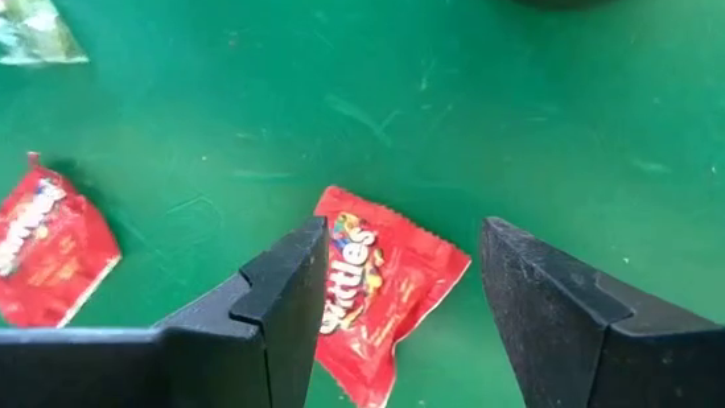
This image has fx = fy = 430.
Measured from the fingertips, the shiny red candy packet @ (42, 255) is 8.7 inches away.
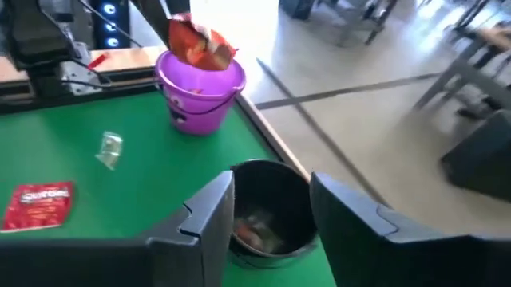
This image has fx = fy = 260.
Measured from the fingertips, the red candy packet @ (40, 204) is 16.6 inches away.
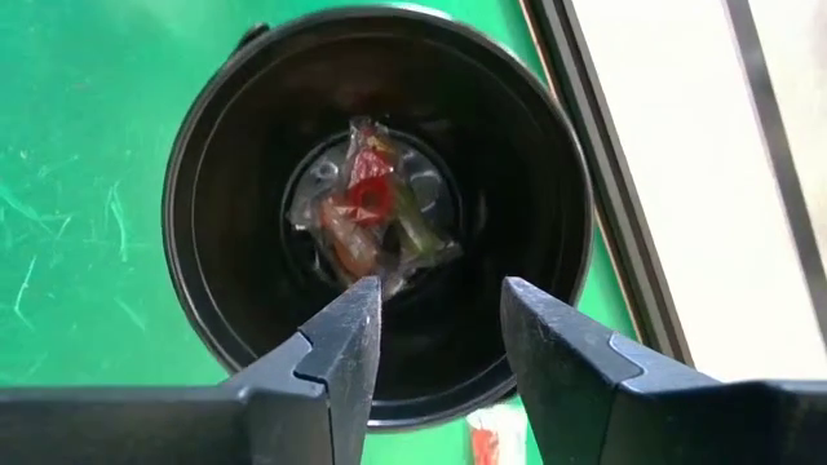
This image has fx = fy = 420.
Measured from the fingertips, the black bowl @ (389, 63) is 4.3 inches away.
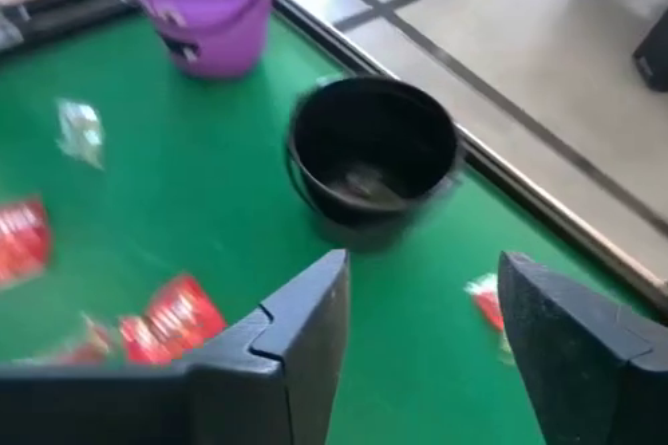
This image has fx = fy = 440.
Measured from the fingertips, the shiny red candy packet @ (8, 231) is 17.0 inches away.
